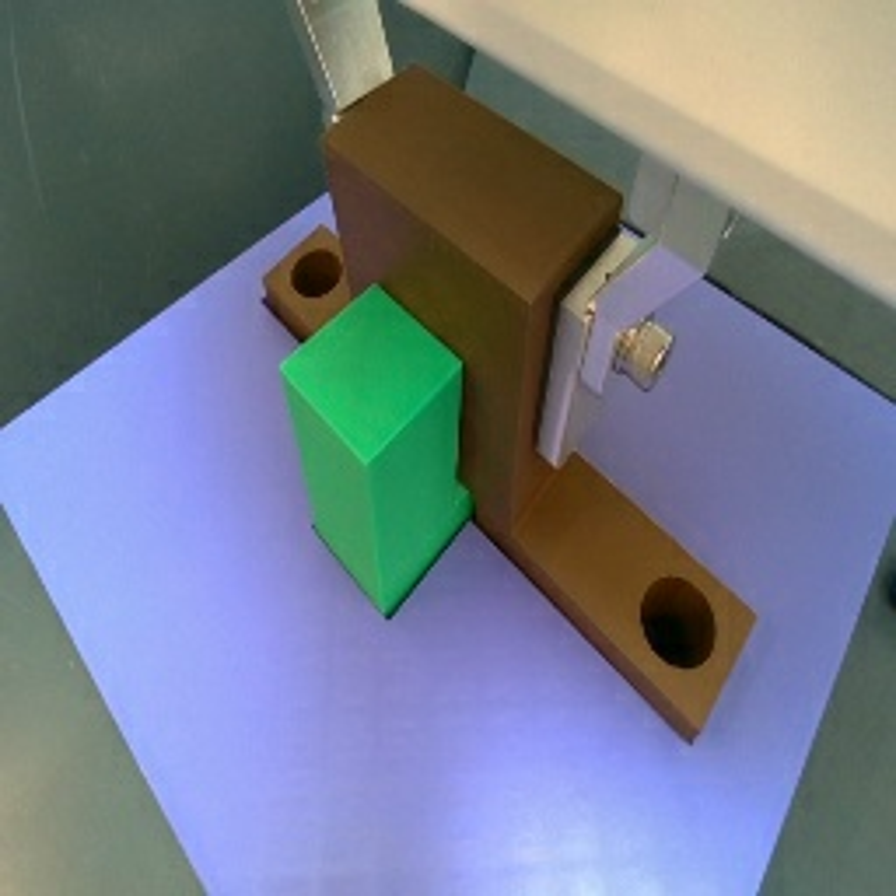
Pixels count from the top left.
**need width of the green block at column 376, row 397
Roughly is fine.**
Roughly 4 cm.

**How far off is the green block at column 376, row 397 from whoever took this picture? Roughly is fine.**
Roughly 12 cm.

